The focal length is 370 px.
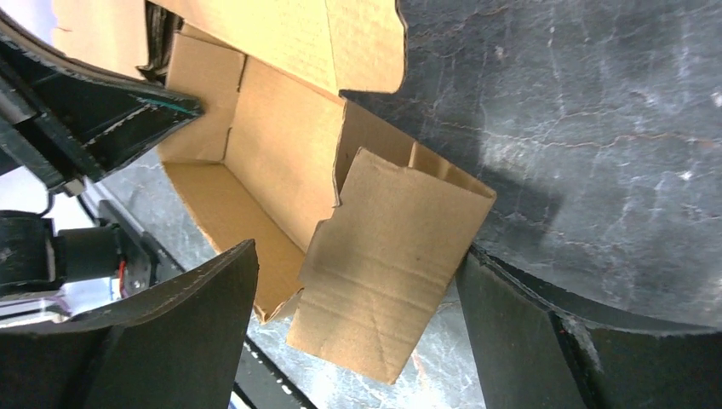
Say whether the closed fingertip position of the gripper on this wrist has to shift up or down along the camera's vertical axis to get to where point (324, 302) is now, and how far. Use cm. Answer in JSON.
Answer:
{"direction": "down", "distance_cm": 1.9}

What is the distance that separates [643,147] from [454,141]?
0.070 m

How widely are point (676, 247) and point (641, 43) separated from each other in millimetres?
69

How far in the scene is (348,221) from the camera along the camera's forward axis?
128 millimetres

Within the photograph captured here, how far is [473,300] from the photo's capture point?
0.409 ft

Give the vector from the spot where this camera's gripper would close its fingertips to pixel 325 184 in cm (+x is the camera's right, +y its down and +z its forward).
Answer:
(-1.7, -2.9, 5.8)

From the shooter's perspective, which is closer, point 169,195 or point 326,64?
point 326,64

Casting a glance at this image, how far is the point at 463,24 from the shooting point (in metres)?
0.164

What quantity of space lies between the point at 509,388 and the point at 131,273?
455mm

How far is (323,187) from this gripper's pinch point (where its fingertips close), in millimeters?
68

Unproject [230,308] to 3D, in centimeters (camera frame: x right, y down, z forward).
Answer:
(-4.1, 3.3, 11.6)

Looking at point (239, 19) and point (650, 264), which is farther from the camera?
point (239, 19)

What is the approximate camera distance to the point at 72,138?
0.214 metres

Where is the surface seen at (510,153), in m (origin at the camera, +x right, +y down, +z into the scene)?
(0.063, -0.022, 0.152)

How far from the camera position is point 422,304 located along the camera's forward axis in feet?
0.443

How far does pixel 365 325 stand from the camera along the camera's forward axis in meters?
0.139

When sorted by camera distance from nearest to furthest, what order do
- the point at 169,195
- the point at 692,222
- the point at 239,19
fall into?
the point at 692,222 → the point at 239,19 → the point at 169,195

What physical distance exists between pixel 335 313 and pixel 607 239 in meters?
0.102

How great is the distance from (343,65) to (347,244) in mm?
60

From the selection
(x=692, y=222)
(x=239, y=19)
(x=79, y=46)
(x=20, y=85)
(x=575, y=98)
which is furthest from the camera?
(x=79, y=46)

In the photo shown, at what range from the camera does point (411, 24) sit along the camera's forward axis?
18.1cm

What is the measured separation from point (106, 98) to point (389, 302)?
214 millimetres

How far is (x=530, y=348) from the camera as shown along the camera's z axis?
8.5 cm

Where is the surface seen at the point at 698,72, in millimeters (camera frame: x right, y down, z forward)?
(106, -42, 114)

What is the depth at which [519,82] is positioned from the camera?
0.489 feet

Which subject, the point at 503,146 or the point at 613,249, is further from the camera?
the point at 503,146

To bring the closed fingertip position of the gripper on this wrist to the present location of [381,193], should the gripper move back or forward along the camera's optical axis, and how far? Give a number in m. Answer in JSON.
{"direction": "back", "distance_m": 0.025}
